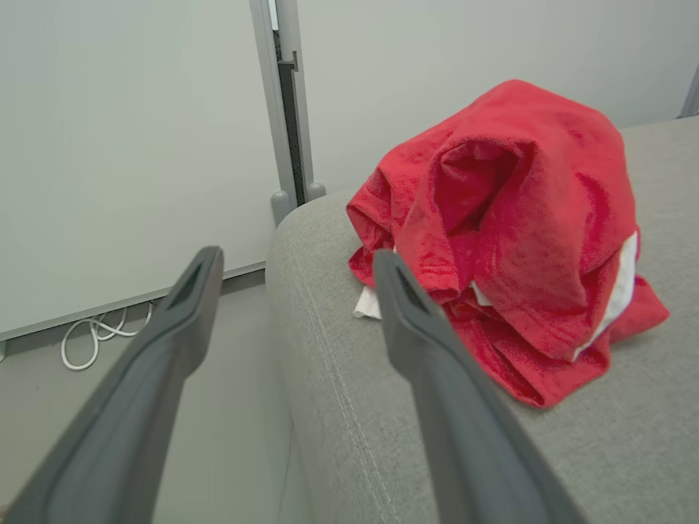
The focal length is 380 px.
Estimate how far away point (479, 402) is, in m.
0.06
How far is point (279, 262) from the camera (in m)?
0.47
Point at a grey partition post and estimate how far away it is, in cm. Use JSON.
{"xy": [697, 91], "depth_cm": 97.1}
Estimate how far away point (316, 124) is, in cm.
75.4
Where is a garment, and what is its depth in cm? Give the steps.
Position in the image: (496, 198)
Endpoints: (407, 141), (652, 326)
Span in the image = sqrt((652 - 407)**2 + (326 - 141)**2) = 307 px
Real span ~ 20.6 cm
Distance = focal length * real span / span in the image = 380 * 20.6 / 307 = 25.5 cm
